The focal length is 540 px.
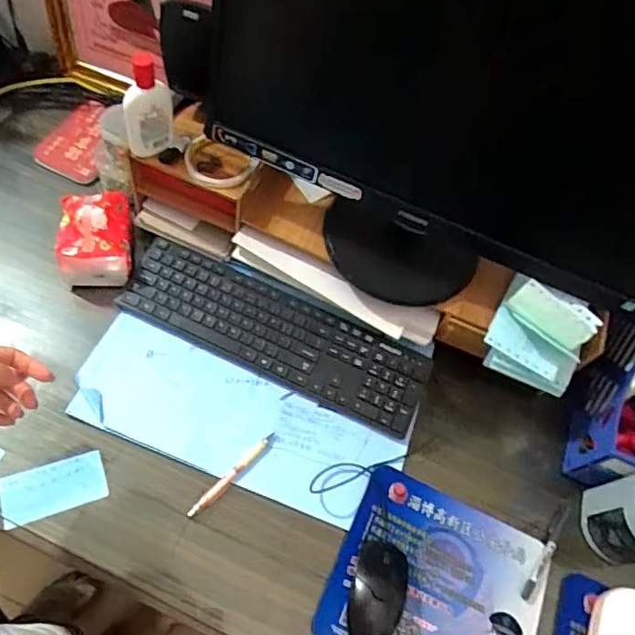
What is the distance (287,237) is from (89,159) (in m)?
0.39

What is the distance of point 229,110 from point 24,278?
15.05 inches

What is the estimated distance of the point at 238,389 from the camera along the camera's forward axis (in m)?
0.71

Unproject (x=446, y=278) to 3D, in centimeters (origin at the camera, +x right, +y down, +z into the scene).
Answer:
(16.2, -4.9, 69.2)

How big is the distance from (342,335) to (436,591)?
1.102 ft

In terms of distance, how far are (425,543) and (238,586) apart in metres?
0.23

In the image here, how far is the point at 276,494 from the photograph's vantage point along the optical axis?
648 millimetres

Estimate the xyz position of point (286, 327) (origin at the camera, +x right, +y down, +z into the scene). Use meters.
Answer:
(-0.044, 0.014, 0.740)

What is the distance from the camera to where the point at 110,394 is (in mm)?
682

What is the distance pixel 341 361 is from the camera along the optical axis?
2.393ft

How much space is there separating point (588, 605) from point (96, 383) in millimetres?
664

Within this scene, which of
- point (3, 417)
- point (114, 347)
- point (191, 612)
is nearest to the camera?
point (3, 417)

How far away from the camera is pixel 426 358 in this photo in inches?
29.59

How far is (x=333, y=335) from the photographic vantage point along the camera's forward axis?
0.74 metres

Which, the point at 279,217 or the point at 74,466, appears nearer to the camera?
the point at 74,466

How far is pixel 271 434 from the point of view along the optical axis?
68.3 cm

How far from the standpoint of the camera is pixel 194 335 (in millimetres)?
729

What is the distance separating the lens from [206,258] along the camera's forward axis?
30.85 inches

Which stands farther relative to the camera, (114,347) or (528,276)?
(114,347)

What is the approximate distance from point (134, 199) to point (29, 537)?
1.609 feet

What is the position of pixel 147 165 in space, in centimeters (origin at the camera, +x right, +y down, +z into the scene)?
(-23.3, -20.7, 72.5)

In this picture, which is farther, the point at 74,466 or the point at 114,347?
the point at 114,347

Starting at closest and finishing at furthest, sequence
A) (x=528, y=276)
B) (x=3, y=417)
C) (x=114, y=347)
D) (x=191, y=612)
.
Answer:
1. (x=3, y=417)
2. (x=191, y=612)
3. (x=528, y=276)
4. (x=114, y=347)
